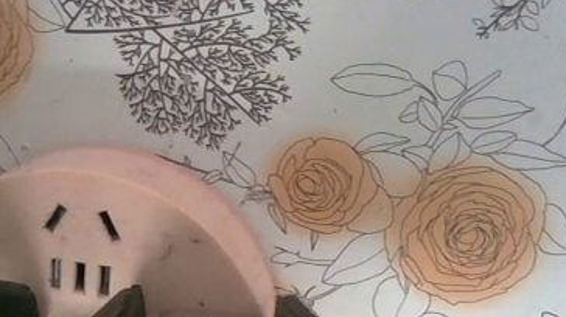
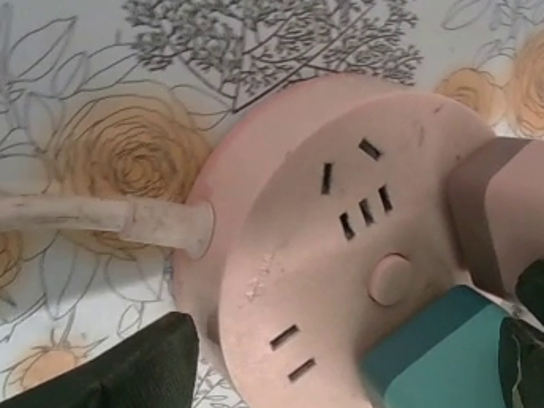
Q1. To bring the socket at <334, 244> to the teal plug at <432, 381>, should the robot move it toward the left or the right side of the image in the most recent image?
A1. Right

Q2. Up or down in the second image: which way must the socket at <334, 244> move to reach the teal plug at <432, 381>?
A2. Down

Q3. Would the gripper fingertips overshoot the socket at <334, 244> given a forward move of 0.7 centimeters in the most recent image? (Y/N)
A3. N

